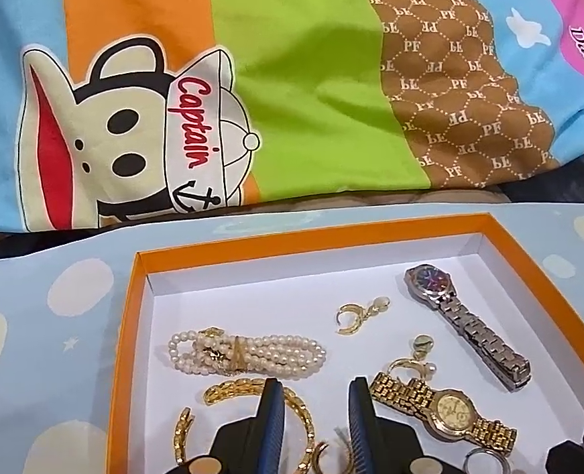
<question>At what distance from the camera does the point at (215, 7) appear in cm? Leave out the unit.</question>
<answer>32</answer>
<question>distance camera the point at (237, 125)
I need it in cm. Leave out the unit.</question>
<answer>35</answer>
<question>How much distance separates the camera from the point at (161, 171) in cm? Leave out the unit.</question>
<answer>32</answer>
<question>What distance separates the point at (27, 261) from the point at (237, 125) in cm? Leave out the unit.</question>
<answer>21</answer>
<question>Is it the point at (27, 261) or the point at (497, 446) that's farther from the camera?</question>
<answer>point at (27, 261)</answer>
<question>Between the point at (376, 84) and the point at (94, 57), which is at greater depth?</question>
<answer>point at (376, 84)</answer>
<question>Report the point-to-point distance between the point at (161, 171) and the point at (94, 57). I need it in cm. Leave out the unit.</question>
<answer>12</answer>
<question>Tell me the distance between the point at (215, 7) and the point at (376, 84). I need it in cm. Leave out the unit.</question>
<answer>16</answer>
